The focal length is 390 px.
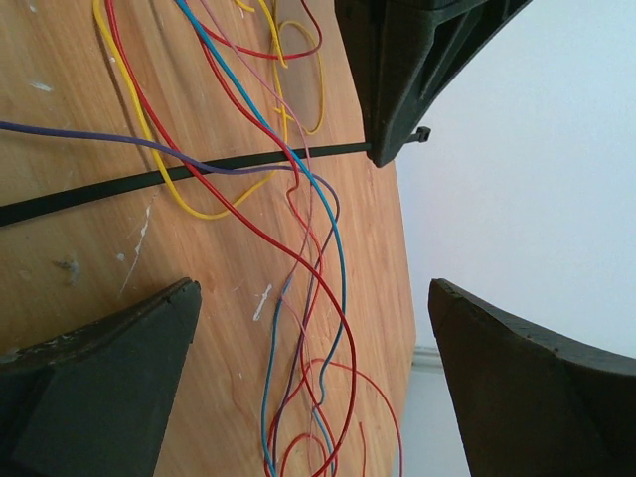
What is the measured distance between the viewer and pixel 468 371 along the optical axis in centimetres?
11.3

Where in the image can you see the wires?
(313, 183)

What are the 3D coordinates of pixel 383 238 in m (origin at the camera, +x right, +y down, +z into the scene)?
(0.085, 0.003, 0.485)

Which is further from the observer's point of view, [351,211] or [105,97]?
[351,211]

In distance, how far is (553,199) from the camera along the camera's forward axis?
0.544 m

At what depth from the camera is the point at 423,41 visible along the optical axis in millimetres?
138

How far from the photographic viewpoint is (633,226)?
52.7 cm

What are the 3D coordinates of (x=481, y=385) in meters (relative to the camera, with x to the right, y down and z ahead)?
(0.045, 0.041, 0.104)

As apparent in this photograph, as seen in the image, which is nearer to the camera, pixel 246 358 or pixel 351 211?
pixel 246 358

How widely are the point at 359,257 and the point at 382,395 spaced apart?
6.68 inches

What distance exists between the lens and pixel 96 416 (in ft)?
0.270

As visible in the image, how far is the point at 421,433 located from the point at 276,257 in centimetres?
51.5

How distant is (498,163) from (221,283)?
1.610 ft

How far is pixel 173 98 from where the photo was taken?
0.155 meters

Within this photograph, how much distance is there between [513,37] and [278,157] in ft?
1.369

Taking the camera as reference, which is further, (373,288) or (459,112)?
(459,112)

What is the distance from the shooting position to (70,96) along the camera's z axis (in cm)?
11.5

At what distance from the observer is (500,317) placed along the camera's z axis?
0.339 feet
